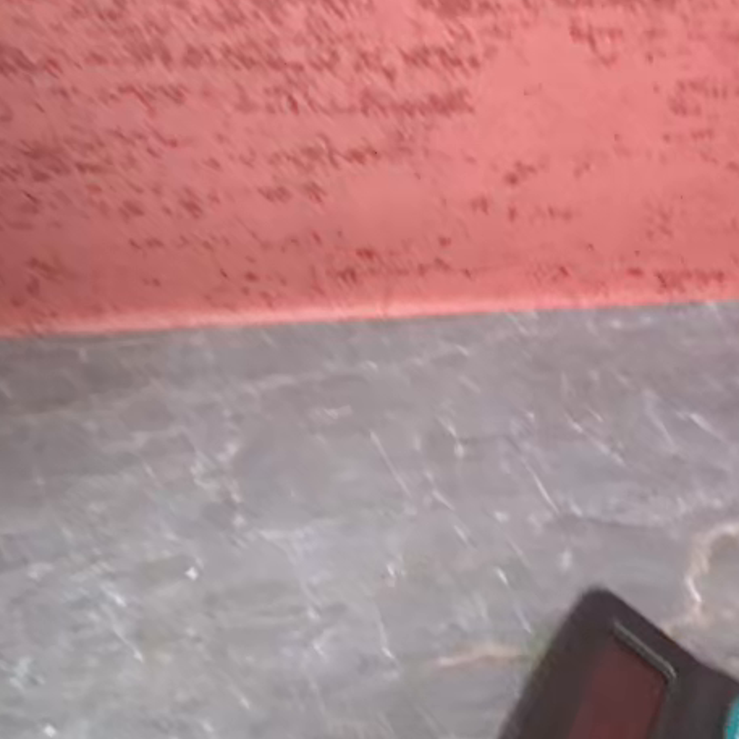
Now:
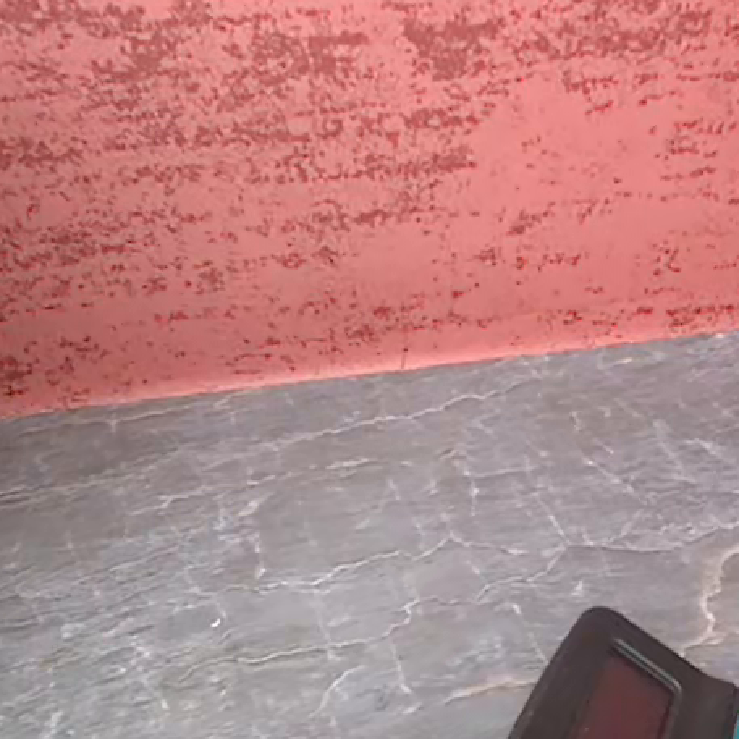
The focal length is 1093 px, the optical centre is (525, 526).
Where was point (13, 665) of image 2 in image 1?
out of view
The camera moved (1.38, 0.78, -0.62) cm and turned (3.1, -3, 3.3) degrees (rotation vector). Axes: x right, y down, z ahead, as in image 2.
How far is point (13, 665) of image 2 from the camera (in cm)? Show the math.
Match in image 1: out of view, so can't triangulate
Estimated depth ≈ 32.6 cm
